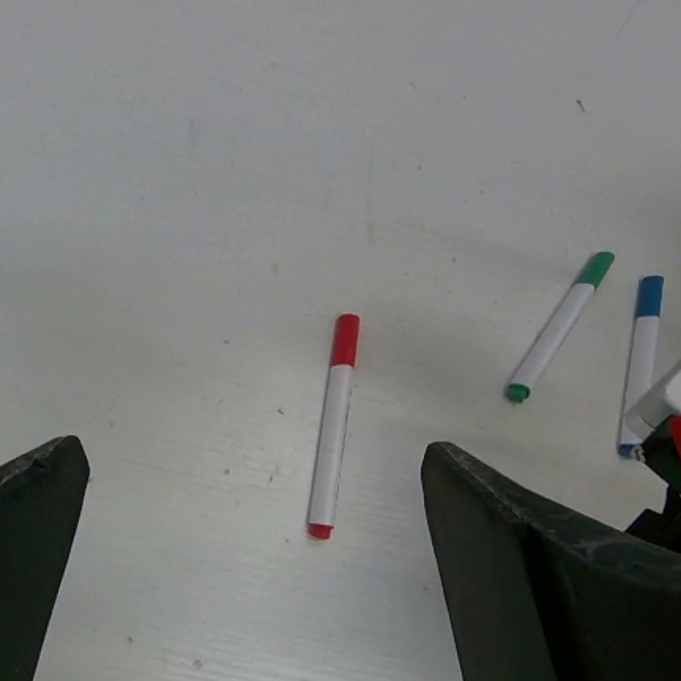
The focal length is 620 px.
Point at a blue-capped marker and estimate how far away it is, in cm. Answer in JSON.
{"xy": [651, 287], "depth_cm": 39.7}
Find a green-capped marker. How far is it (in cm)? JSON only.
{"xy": [563, 319], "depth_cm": 38.4}
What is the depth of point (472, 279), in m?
0.377
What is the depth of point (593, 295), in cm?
39.3
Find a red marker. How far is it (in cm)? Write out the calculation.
Position in the image: (346, 331)
Edge pixels: (318, 538), (348, 315)
Span in the image = √((348 − 318)² + (538 − 315)²) = 225 px
True span ≈ 12.3 cm
Distance = focal length × true span / span in the image = 620 × 12.3 / 225 = 33.9 cm
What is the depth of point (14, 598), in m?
0.112
